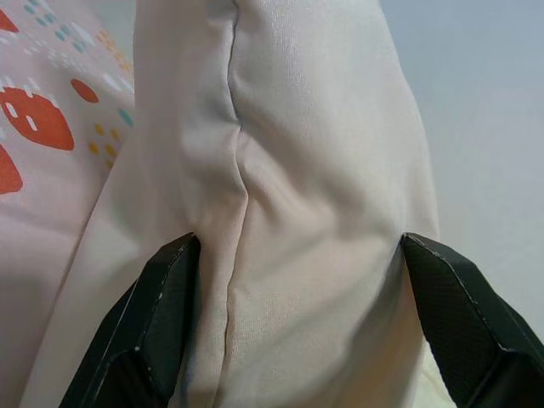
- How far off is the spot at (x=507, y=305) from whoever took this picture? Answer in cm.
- Estimated at 7.6 cm.
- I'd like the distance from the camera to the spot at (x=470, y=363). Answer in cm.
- 7.3 cm.
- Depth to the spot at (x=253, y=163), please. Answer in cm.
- About 8.4 cm from the camera.
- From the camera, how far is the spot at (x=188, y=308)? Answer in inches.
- Roughly 3.5 in.
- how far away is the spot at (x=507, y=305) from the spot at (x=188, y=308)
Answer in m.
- Estimated: 0.075 m.
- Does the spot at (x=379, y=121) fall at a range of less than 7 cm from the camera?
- no
